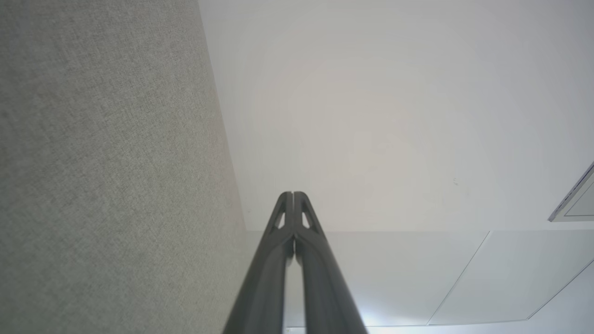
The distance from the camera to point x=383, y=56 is 453mm.
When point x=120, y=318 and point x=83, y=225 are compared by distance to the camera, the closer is point x=83, y=225.
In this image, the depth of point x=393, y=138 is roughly 540mm.
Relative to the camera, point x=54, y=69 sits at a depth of 119mm.
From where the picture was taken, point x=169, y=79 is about 226mm away.
